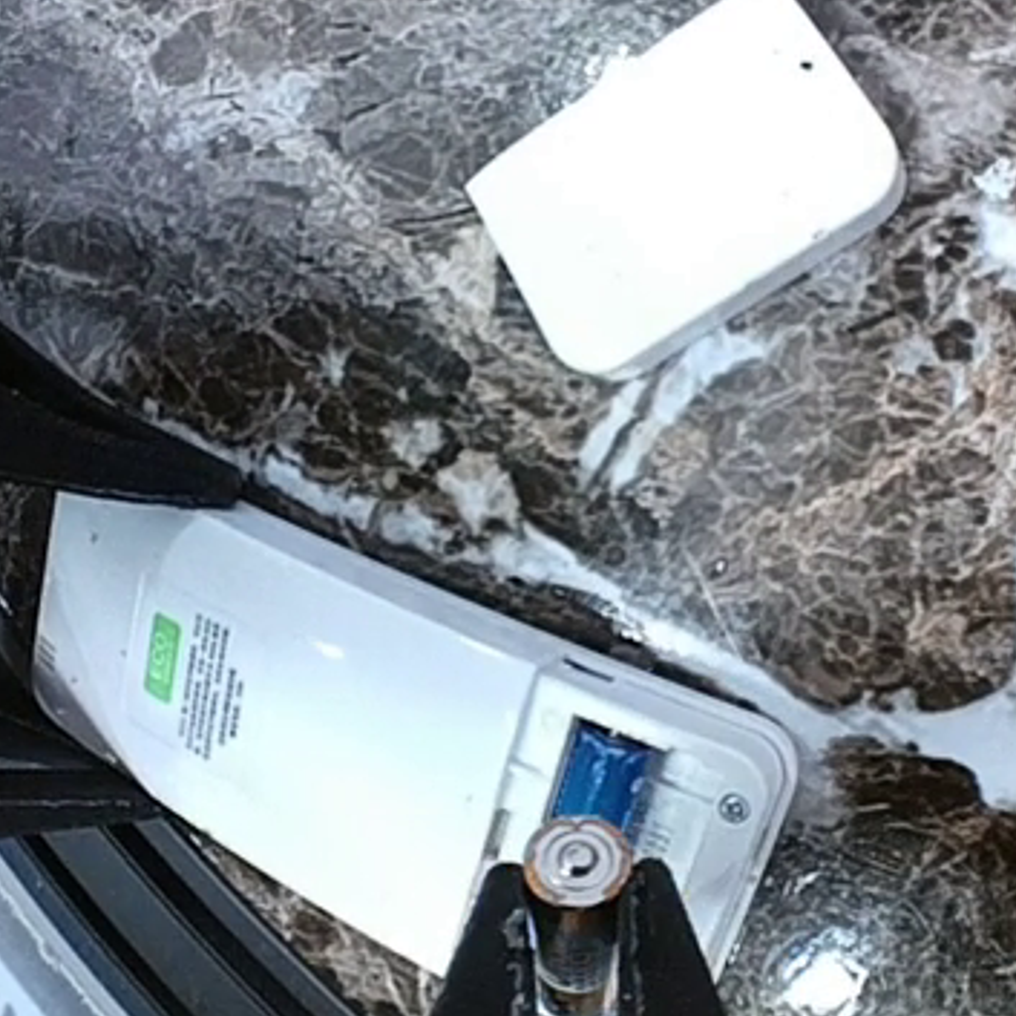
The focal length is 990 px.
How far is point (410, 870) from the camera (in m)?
0.132
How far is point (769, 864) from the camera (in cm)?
13.0
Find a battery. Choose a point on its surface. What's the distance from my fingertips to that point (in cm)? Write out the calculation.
Where the fingertips would meet: at (575, 901), depth ≈ 9.4 cm
Battery: at (608, 767), depth ≈ 12.3 cm
Forward = object depth - fingertip depth = 12.3 - 9.4 = 2.9 cm
Right of the fingertips ≈ 0.5 cm
Down from the fingertips ≈ -0.4 cm
Distance = √(forward² + right² + down²) = √(2.9² + 0.5² + (-0.4)²) = 3.0 cm
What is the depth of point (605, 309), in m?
0.132
